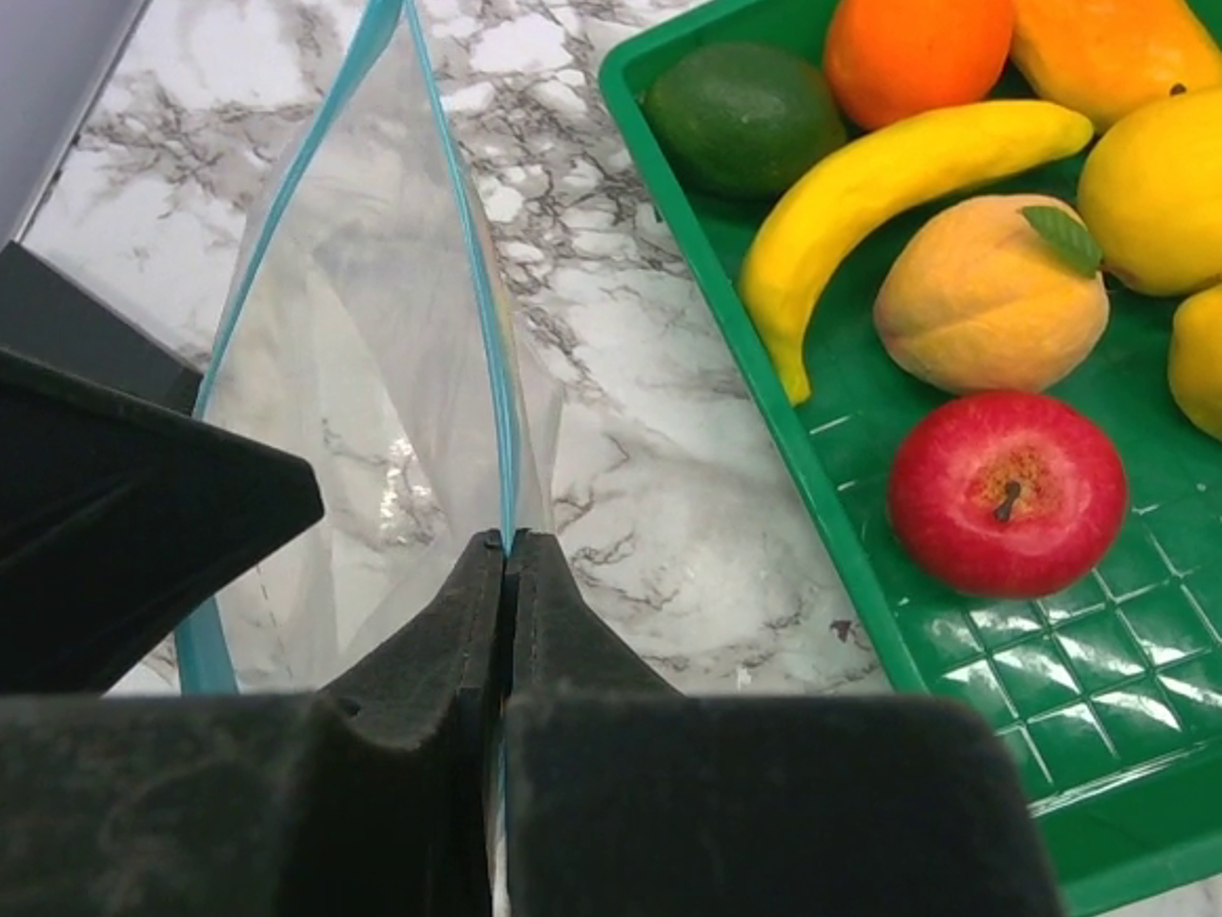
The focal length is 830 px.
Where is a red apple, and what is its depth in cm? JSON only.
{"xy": [1008, 488], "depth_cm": 28.1}
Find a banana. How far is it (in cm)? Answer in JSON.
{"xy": [930, 156], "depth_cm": 31.5}
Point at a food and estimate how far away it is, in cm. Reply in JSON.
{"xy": [920, 30], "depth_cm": 32.6}
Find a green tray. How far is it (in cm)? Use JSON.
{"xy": [1098, 678], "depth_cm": 31.5}
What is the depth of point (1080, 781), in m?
0.308
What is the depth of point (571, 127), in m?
0.435
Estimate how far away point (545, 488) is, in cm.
38.1
